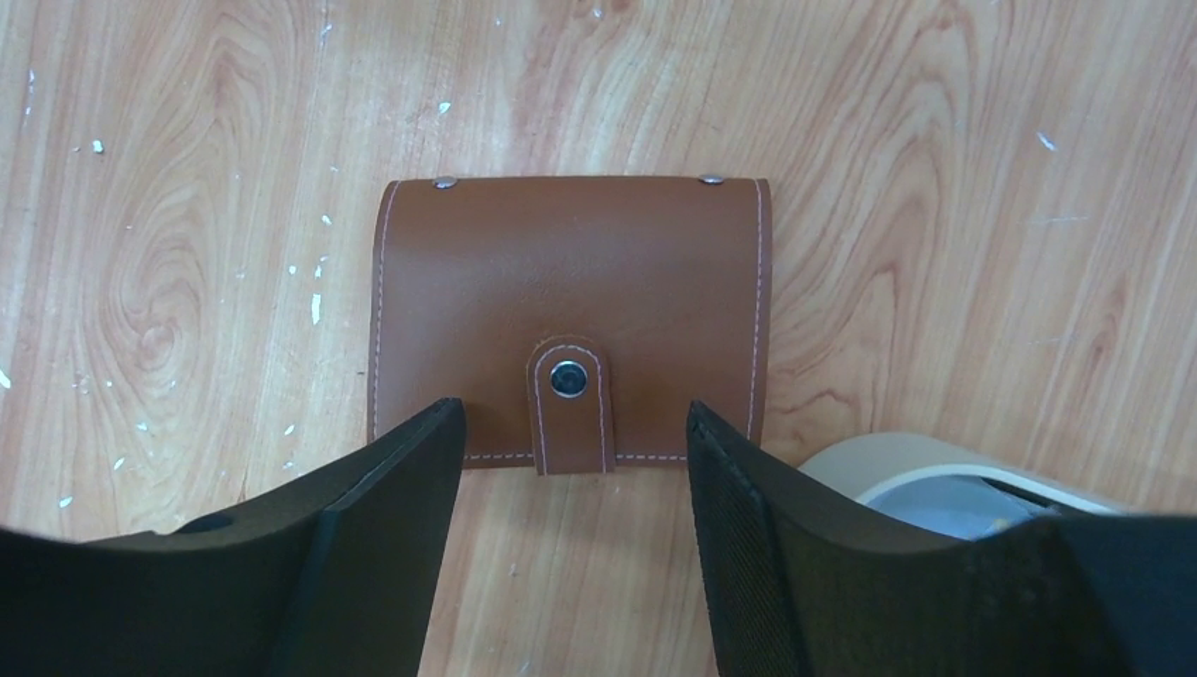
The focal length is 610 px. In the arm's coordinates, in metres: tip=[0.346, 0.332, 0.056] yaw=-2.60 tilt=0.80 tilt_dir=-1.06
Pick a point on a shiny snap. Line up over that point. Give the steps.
Shiny snap: at (566, 377)
Where the gripper would land: (568, 409)
Offset right in the picture ≈ 0.000 m
Offset up in the picture ≈ 0.007 m
Picture right, in the arm's axes = (cos(yaw), sin(yaw)) = (cos(-2.60), sin(-2.60)) = (-0.857, -0.516)
Picture up, in the arm's axes = (-sin(yaw), cos(yaw)) = (0.516, -0.857)
Move = offset right × picture right + offset up × picture up = 0.000 × (-0.857, -0.516) + 0.007 × (0.516, -0.857) = (0.004, -0.006) m
Goal = tip + move = (0.346, 0.332) + (0.004, -0.006) = (0.350, 0.326) m
Distance to move = √(0.004² + (-0.006)²) = 0.007 m
Lined up before the move (within 0.02 m)? 0.007 < 0.02, so yes
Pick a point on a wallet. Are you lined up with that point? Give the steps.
Wallet: at (570, 288)
Where the gripper would land: (568, 409)
Offset right in the picture ≈ 0.001 m
Offset up in the picture ≈ 0.030 m
Picture right, in the arm's axes = (cos(yaw), sin(yaw)) = (cos(-2.60), sin(-2.60)) = (-0.857, -0.516)
Picture up, in the arm's axes = (-sin(yaw), cos(yaw)) = (0.516, -0.857)
Move = offset right × picture right + offset up × picture up = 0.001 × (-0.857, -0.516) + 0.030 × (0.516, -0.857) = (0.015, -0.026) m
Goal = tip + move = (0.346, 0.332) + (0.015, -0.026) = (0.361, 0.306) m
Distance to move = √(0.015² + (-0.026)²) = 0.030 m
Lined up (within 0.02 m)? 0.030 ≥ 0.02, so no
